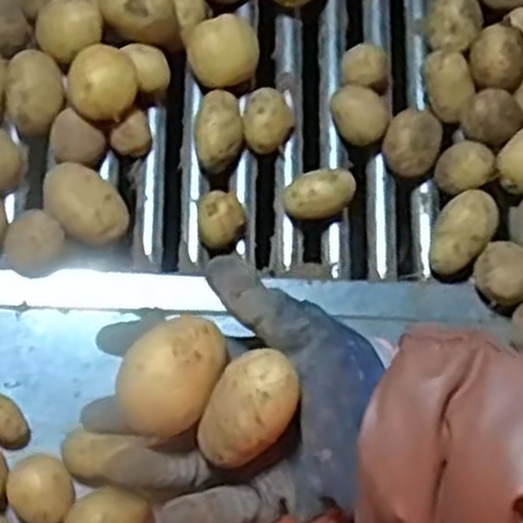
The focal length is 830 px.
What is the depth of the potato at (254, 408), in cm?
38.5
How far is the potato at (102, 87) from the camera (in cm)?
53.0
